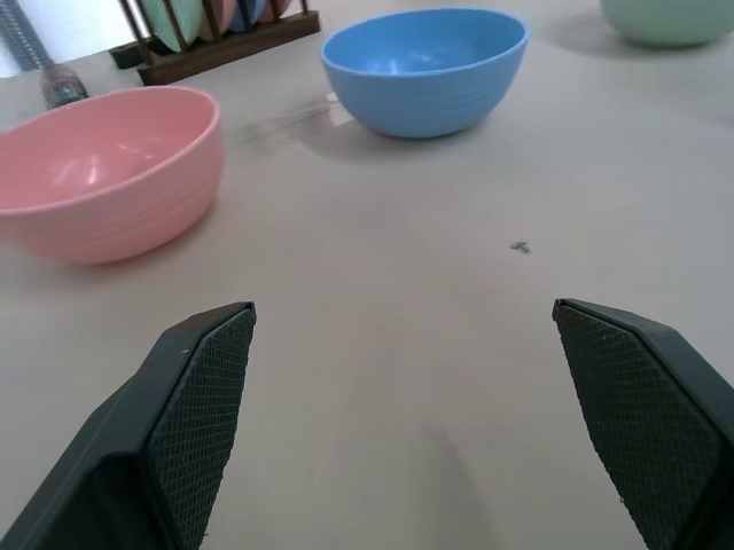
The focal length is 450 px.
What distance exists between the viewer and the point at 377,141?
0.316 meters

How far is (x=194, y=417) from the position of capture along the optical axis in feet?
0.224

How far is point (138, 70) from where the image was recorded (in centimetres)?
45.9

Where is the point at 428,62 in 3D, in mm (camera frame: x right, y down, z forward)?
(48, -171, 354)

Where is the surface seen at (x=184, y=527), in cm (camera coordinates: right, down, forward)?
(-2.6, 3.6, 6.5)

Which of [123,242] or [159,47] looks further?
[159,47]

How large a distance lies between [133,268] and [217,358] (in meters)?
0.203

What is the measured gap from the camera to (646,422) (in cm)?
7.0

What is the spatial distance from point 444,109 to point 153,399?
25.4 cm

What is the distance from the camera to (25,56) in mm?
749

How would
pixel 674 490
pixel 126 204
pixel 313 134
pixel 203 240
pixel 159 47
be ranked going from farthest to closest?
pixel 159 47
pixel 313 134
pixel 203 240
pixel 126 204
pixel 674 490

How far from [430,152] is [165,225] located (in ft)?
0.541

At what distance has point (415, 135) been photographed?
0.972ft

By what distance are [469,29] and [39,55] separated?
78.1 cm

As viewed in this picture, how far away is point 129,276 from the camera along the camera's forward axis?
9.76 inches

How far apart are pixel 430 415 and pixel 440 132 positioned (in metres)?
0.201

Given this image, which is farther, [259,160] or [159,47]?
[159,47]

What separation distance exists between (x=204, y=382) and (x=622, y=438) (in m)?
0.070

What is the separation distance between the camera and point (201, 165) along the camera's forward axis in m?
0.229

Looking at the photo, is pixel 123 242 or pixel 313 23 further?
pixel 313 23

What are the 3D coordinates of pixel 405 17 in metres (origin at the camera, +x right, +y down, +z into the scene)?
(0.029, -0.199, 0.341)

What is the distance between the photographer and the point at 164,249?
0.262 m

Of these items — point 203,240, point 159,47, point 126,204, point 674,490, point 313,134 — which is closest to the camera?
point 674,490
